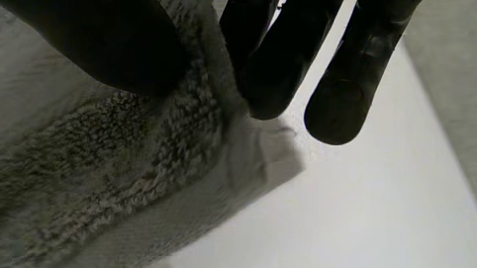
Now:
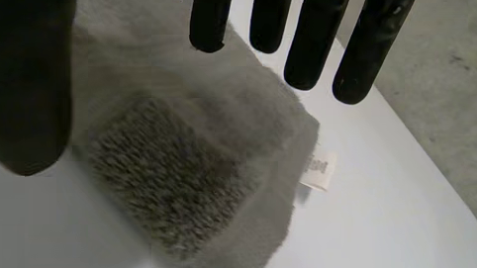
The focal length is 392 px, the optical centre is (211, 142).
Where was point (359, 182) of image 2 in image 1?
[360, 204]
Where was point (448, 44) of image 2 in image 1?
out of view
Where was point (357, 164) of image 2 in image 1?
[366, 188]
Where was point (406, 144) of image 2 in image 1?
[444, 178]
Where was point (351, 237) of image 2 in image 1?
[327, 249]
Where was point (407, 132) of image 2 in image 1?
[453, 165]
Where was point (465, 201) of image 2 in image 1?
out of view
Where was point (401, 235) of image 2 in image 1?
[387, 261]
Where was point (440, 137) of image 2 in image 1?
out of view
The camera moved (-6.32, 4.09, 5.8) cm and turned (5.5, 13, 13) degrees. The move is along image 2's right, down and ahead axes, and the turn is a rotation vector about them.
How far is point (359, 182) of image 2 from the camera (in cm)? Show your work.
In image 1: (360, 204)
Lens distortion: small
Without the rotation = (360, 204) rotated by (-5.5, -13, -13) degrees = (280, 214)
Disparity in x = 280 - 359 = -79 px
Pixels from centre = 280 - 211 = 69 px
Depth = (focal length * move right - pixels from centre * move ahead) / disparity = (392 * (-6.32) - 69 * 5.8) / (-79) = (-2477.44 - 400.2) / (-79) = -2877.64 / (-79) = 36.4 cm
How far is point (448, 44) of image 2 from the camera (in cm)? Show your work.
In image 1: out of view, so can't triangulate
Depth by eye ≈ 53.6 cm
